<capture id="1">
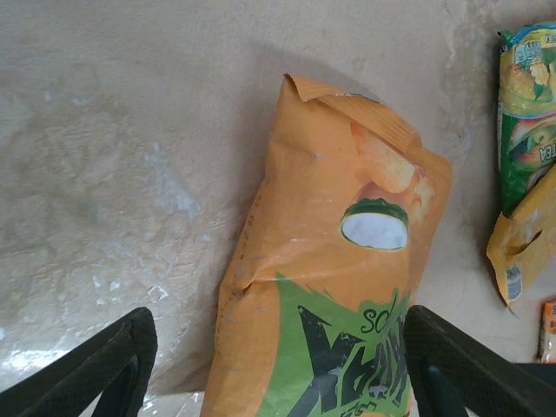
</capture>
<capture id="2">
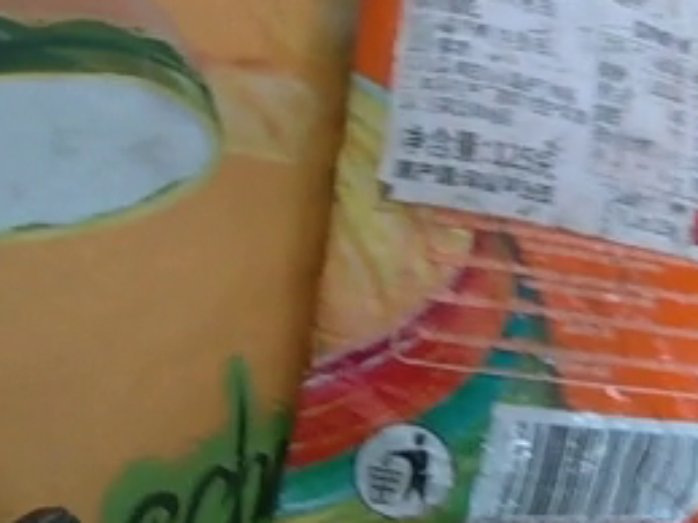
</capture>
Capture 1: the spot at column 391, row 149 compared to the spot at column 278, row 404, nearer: the spot at column 278, row 404
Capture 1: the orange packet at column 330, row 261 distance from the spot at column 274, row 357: 5 cm
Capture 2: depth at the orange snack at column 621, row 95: 13 cm
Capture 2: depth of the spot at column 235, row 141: 12 cm
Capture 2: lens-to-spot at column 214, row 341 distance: 12 cm
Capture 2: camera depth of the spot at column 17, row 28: 12 cm
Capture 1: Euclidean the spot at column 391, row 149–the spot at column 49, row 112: 14 cm
